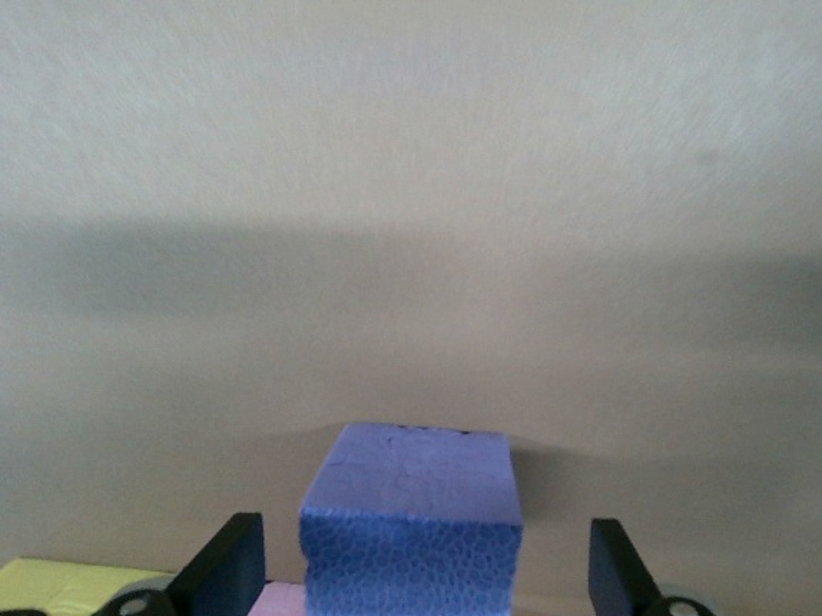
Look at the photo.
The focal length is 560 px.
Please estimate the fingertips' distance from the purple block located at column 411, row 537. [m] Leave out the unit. 0.022
